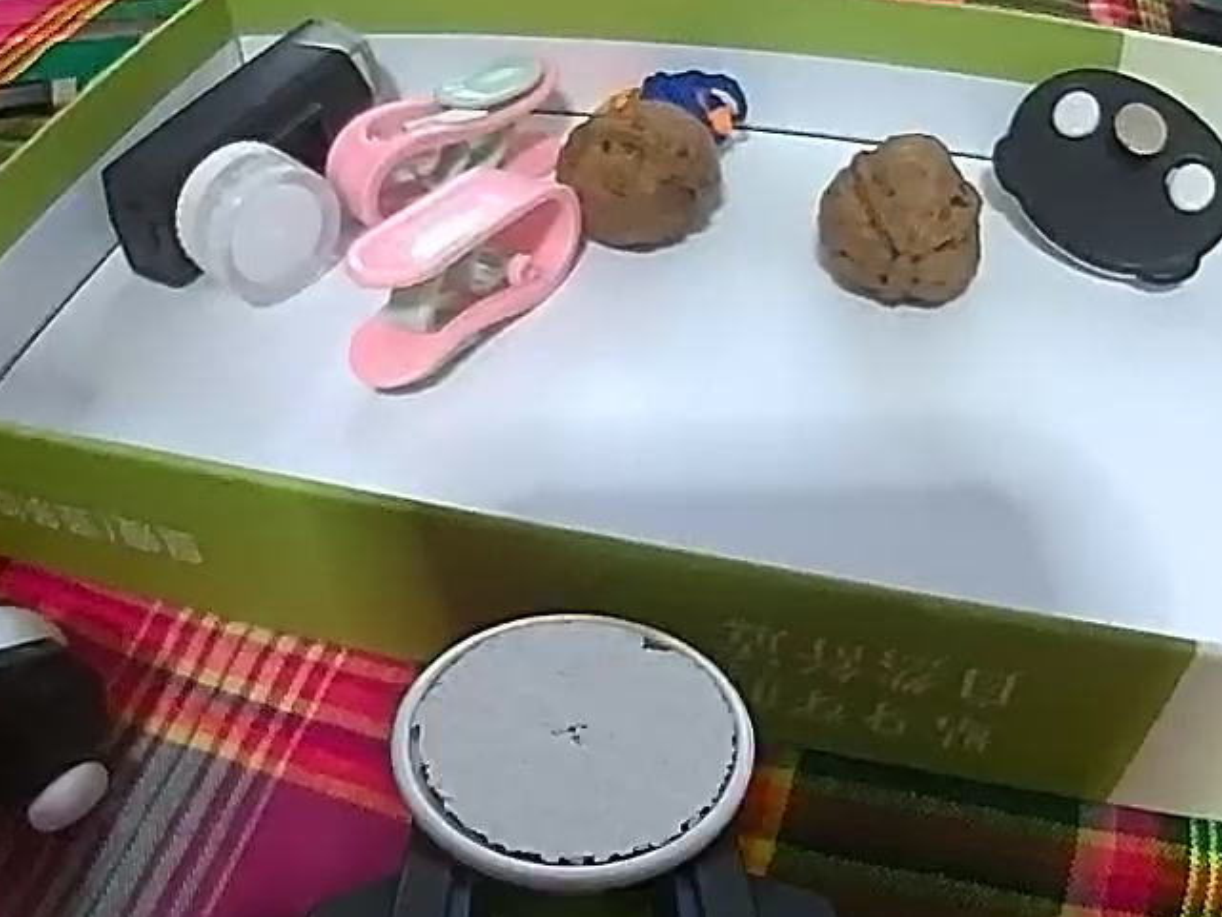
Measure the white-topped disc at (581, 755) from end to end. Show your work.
True span ≈ 3.4 cm
Edge pixels: (391, 755), (753, 755)
Span in pixels = 753 - 391 = 362 px
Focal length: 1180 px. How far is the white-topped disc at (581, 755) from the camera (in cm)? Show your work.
Distance from the camera = focal length × true span / span in pixels = 1180 × 3.4 / 362 = 11.1 cm
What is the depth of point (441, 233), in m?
0.185
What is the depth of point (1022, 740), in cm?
12.5
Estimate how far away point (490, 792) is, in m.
0.102
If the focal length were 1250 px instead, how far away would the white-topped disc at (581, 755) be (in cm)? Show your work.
Distance from the camera = focal length × true span / span in pixels = 1250 × 3.4 / 362 = 11.7 cm
